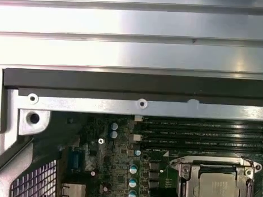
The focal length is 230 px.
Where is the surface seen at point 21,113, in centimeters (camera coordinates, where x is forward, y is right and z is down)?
(10.8, -5.1, 0.7)

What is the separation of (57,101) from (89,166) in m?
0.167

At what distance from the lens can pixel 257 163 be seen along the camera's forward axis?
9.32 inches

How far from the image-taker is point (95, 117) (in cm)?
25.7

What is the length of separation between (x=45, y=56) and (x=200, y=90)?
230 mm

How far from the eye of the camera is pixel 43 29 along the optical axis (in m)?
0.280

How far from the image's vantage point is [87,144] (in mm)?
255

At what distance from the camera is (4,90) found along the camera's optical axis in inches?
4.22

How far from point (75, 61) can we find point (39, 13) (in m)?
0.071

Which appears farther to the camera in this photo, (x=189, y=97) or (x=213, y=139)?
(x=213, y=139)

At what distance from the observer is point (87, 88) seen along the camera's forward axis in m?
0.104

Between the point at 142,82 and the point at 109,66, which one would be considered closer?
the point at 142,82

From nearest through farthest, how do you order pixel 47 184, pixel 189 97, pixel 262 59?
pixel 189 97 < pixel 47 184 < pixel 262 59

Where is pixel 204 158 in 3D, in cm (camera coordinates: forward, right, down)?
(24.2, 8.2, 6.7)

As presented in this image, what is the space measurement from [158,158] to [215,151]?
64mm

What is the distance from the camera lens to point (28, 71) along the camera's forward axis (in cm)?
10.6

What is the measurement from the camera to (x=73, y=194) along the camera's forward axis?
0.224 meters
